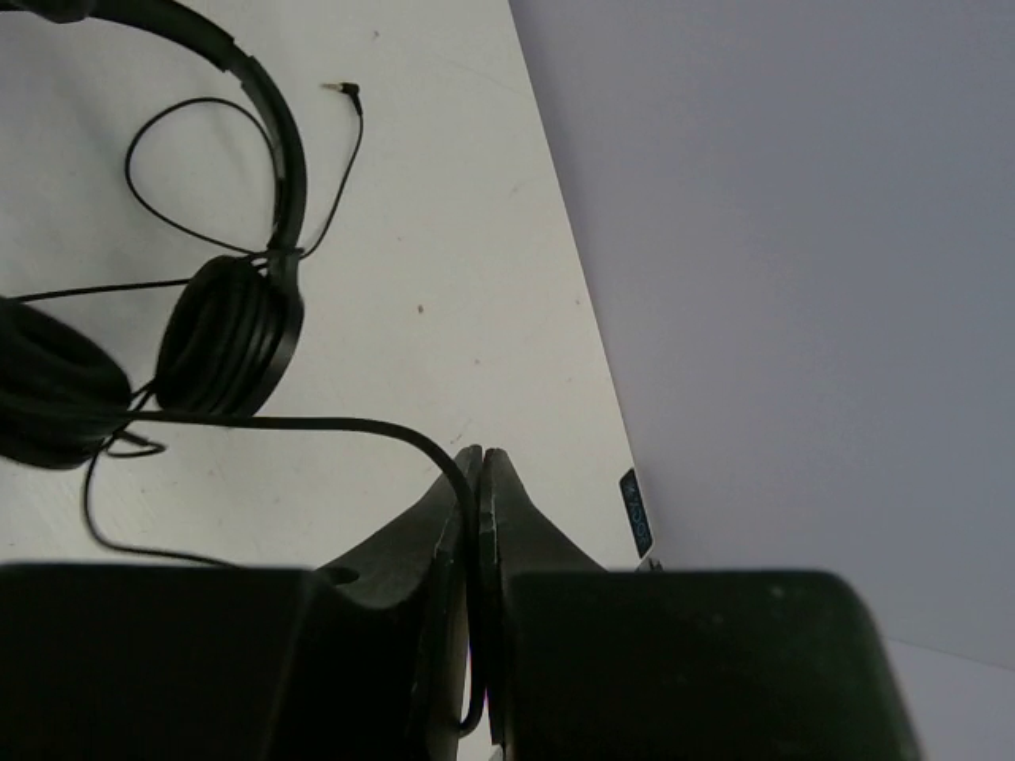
<question>If the camera rolled a full turn around its lens axis, which side of the image would the earcups be on, left or right?</question>
<answer>left</answer>
<question>If a pan meant to centre the earcups went the wrong way, which edge of the view would the earcups drift toward, right or left?</question>
<answer>left</answer>
